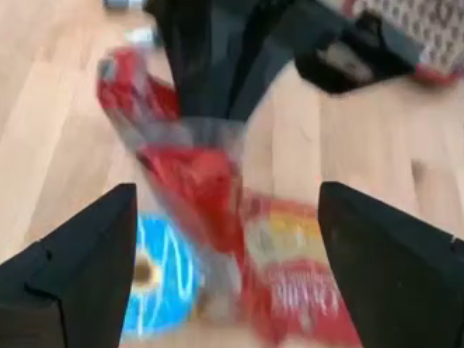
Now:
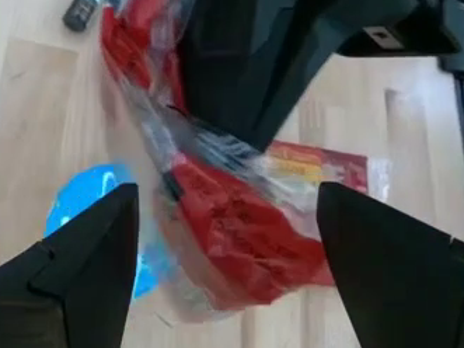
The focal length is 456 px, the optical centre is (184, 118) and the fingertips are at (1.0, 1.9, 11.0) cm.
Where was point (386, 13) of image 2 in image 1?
[316, 32]
